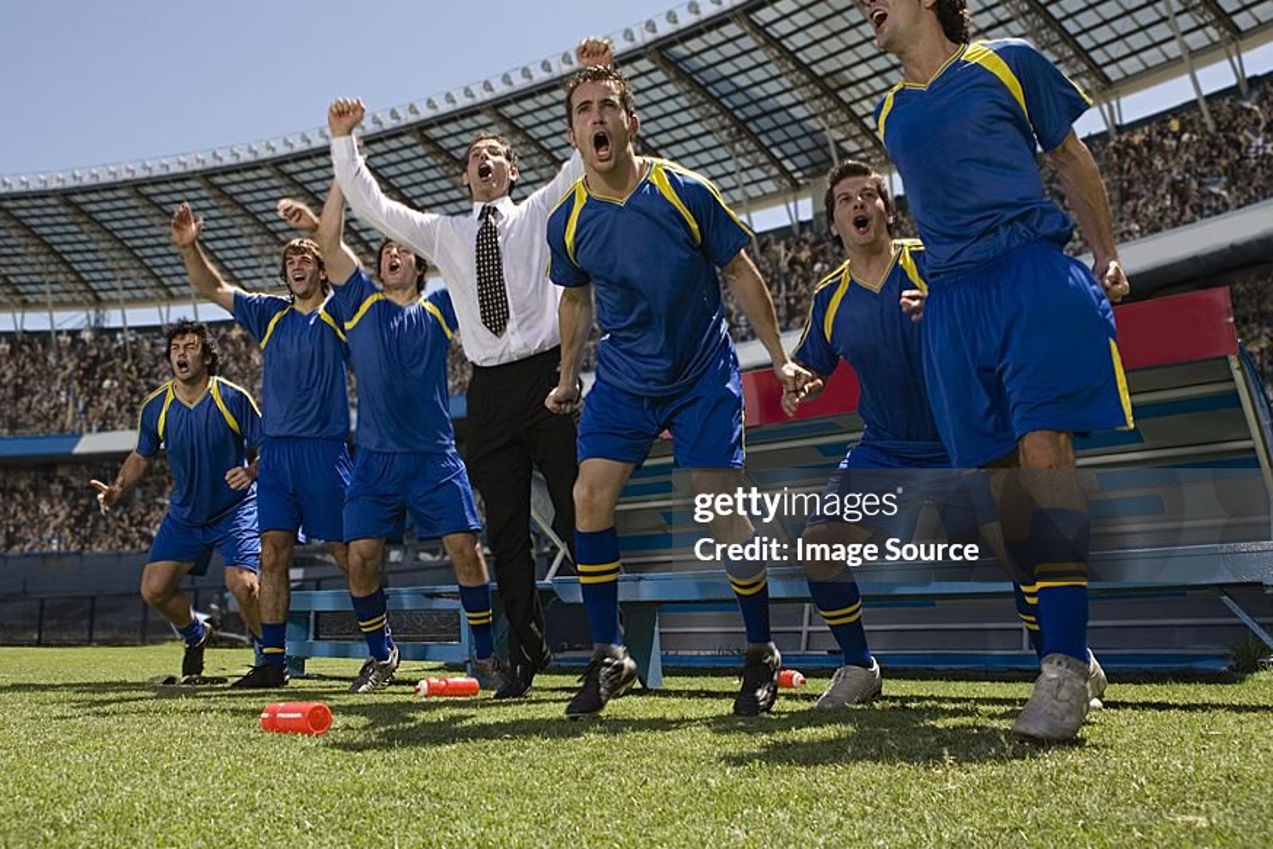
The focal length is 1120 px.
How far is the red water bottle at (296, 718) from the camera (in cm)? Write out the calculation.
Endpoints: (259, 718), (333, 718)
Actual span: about 24.6 cm
Span in pixels = 333 - 259 = 74 px
Distance = focal length * actual span / span in pixels = 1120 * 24.6 / 74 = 372.3 cm
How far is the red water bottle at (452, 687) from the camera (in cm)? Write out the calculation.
Endpoints: (414, 687), (480, 687)
Actual span: about 34.2 cm
Span in pixels = 480 - 414 = 66 px
Distance = focal length * actual span / span in pixels = 1120 * 34.2 / 66 = 580.4 cm
